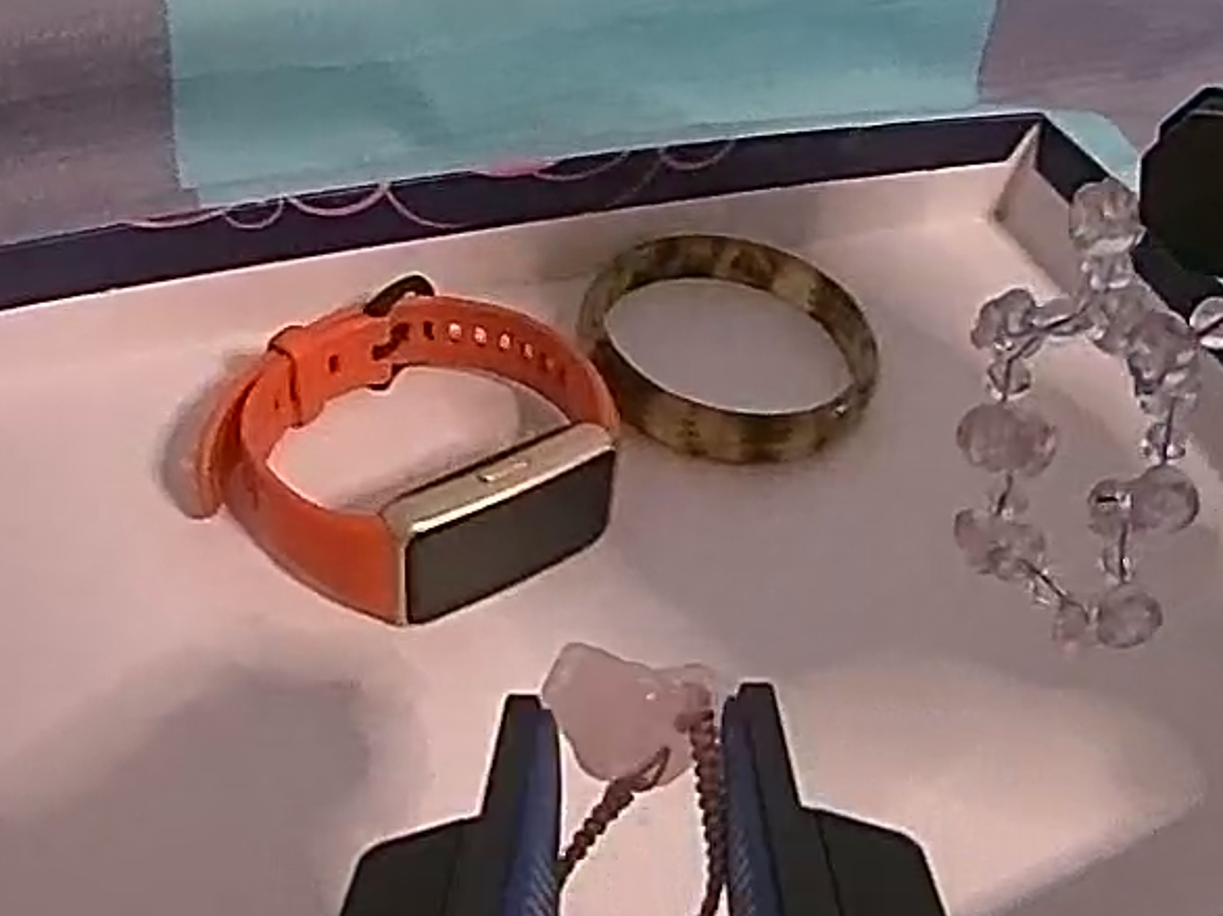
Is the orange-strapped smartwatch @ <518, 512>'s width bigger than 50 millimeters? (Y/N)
Y.
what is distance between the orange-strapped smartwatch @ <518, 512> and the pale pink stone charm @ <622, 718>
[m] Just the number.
0.081
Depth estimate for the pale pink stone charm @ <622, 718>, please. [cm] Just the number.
12.5
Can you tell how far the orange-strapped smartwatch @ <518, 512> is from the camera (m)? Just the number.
0.203
